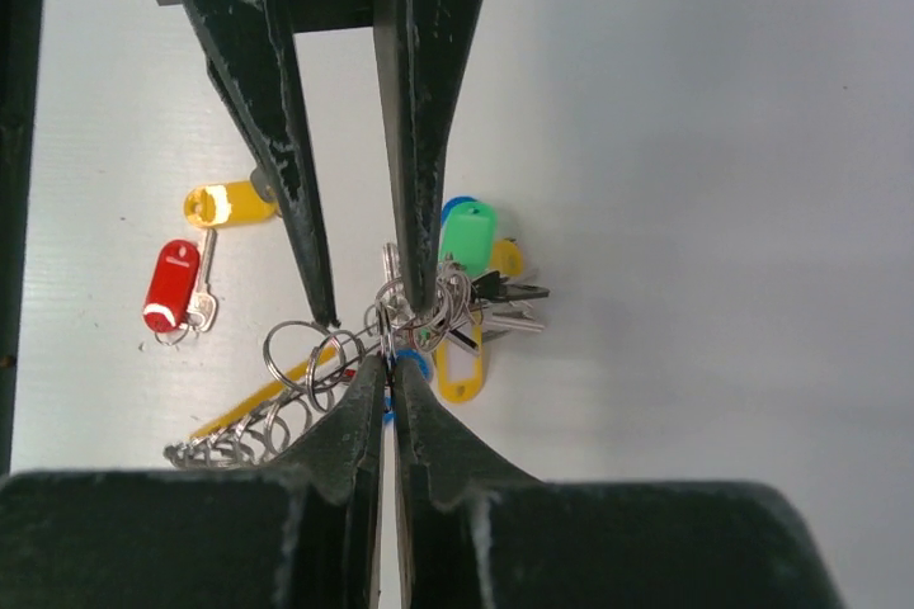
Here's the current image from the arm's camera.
### Would a right-to-left scan of this photo reach the green tag located at (x=471, y=221) before the yellow-tagged key located at (x=221, y=203)?
yes

### Which direction in the picture, left or right, would the red tag located at (x=179, y=256) travel if it were pushed directly away from the gripper?
left

### The arm must reach the green tag located at (x=471, y=221), starting from the red tag located at (x=179, y=256); which direction across the image is that, left or right?
right

